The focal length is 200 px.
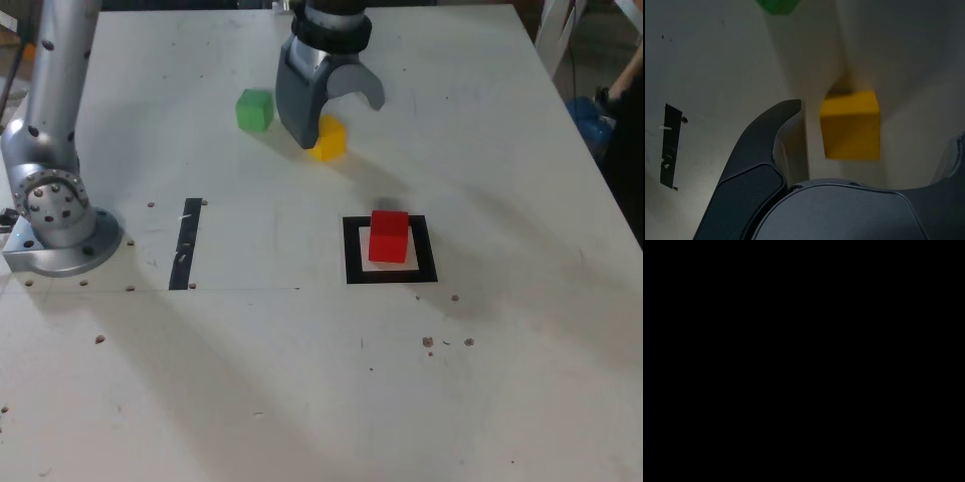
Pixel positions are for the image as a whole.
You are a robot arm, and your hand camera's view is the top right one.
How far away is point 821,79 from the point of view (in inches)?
6.49

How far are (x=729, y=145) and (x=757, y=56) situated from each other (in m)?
0.11

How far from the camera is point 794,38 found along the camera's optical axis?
15.4 cm

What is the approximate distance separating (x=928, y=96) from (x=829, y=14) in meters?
0.10

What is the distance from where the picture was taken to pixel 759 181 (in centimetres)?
6.7

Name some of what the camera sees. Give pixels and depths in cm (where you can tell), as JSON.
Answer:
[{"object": "yellow cube", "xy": [851, 125], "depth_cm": 13.1}, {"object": "strip", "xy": [670, 145], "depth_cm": 24.4}, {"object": "green cube", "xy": [776, 5]}]

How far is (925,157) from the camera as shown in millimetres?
180

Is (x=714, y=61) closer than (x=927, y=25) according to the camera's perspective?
No

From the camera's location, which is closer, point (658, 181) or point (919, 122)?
point (919, 122)

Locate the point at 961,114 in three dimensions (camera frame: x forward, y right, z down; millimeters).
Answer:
(155, 127, -5)

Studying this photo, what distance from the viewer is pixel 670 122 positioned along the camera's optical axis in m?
0.23

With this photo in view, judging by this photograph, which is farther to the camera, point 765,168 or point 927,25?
point 927,25

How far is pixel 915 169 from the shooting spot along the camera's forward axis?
18.8 centimetres

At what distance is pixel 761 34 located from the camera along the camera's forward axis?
0.515 ft

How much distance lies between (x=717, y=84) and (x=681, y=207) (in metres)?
0.24

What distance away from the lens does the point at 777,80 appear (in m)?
0.17

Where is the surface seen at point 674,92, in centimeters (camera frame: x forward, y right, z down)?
(20.3, -13.5, -3.0)

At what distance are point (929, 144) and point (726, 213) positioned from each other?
0.582ft
